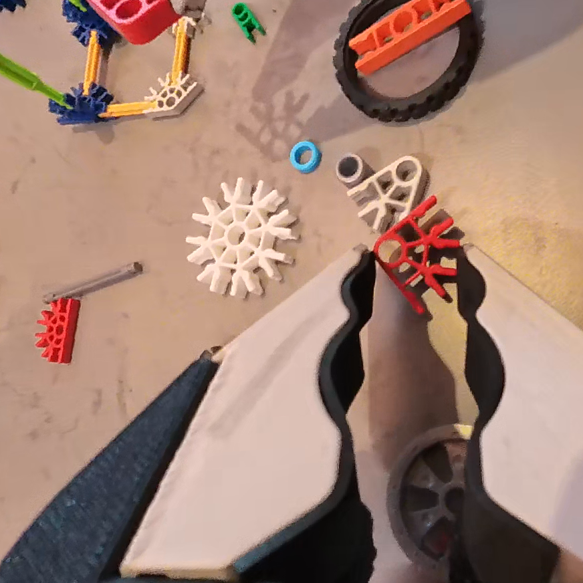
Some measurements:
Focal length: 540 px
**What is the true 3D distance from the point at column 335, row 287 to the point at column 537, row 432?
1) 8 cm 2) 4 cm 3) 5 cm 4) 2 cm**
3

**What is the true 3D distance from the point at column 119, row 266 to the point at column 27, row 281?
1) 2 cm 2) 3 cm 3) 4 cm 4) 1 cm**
3

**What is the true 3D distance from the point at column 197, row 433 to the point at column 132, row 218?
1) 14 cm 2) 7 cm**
1

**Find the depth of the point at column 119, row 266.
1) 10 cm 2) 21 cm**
2

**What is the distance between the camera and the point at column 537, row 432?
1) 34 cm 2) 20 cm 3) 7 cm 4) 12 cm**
3

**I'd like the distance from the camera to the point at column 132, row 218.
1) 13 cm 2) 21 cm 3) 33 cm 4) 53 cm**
2

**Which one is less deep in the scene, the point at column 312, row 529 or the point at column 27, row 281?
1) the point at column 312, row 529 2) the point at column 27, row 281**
1

